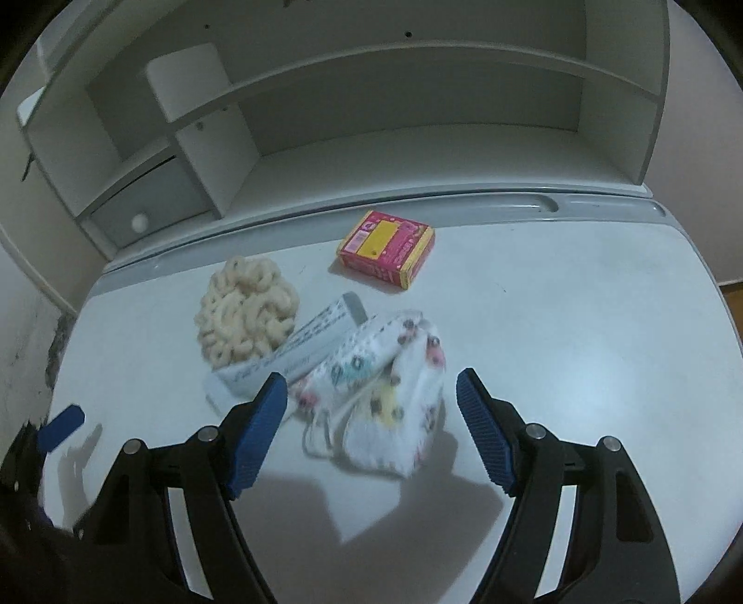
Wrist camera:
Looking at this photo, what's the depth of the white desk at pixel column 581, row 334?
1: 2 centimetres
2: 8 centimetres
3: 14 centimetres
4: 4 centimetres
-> 3
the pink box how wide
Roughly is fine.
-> 5 centimetres
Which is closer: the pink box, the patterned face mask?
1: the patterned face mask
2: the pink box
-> 1
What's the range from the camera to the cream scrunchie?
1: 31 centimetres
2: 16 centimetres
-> 2
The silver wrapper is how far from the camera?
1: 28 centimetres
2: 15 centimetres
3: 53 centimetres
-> 2
